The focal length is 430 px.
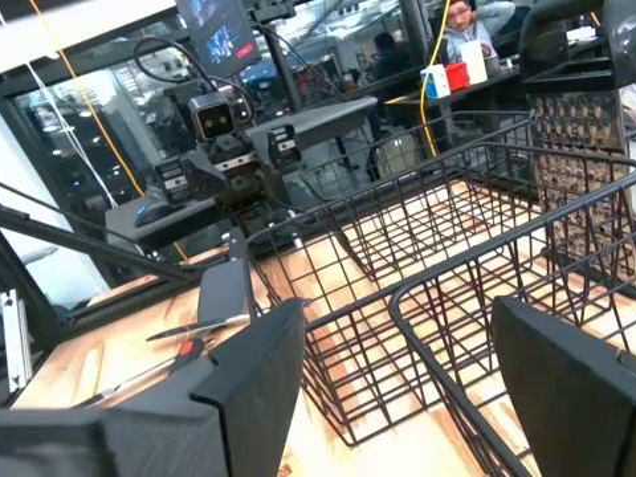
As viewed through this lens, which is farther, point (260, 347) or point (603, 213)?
point (603, 213)

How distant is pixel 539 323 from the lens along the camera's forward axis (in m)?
0.082

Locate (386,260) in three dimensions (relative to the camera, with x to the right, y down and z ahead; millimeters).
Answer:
(90, 28, 551)

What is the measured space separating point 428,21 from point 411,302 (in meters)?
3.695

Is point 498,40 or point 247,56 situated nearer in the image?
point 247,56

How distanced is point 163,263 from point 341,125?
67.7 cm

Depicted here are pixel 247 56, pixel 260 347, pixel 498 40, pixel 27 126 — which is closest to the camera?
pixel 260 347

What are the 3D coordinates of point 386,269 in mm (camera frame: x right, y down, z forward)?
(87, 39, 533)

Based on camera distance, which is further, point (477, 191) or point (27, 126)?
point (27, 126)

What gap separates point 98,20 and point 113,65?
38.9 cm

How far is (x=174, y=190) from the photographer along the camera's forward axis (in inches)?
21.56

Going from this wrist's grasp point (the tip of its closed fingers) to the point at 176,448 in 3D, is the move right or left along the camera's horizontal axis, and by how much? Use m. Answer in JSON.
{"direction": "left", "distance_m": 0.038}

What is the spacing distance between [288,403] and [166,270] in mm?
683

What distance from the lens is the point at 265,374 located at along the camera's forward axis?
74 millimetres

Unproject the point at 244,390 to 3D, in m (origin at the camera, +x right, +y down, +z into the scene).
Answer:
(-0.011, 0.023, 0.066)

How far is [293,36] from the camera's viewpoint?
11.855 feet

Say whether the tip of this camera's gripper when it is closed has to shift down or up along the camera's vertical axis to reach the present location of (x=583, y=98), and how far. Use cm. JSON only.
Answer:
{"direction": "up", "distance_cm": 12.6}

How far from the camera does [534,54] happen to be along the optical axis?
1.167 feet

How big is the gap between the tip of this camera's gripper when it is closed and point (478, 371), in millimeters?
254

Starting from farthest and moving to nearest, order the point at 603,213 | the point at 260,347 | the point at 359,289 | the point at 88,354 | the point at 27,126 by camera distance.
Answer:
the point at 27,126 > the point at 88,354 > the point at 359,289 > the point at 603,213 > the point at 260,347

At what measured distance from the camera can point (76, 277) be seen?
244.7 cm

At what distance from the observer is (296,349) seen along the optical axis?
0.304ft

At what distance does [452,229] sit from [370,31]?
3.555 m

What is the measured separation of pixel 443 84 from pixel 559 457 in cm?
253.3

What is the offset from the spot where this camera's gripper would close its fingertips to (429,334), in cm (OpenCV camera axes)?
(8.0, 6.9, 27.4)

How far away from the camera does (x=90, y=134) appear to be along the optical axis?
3655mm

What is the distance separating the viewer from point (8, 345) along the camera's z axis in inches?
25.75
